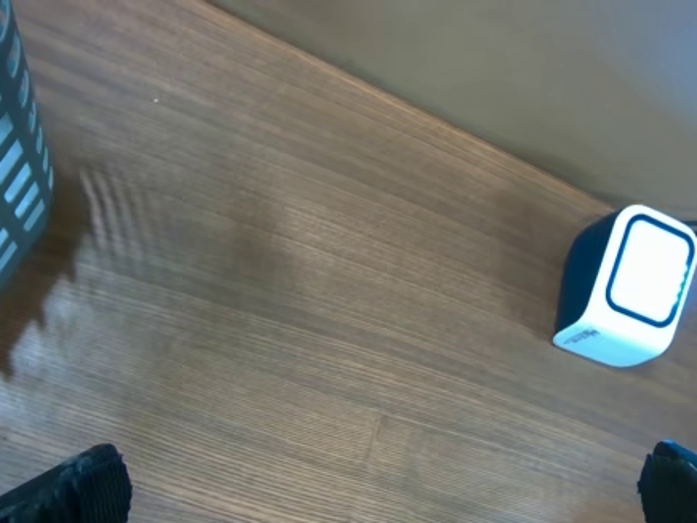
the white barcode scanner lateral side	Right
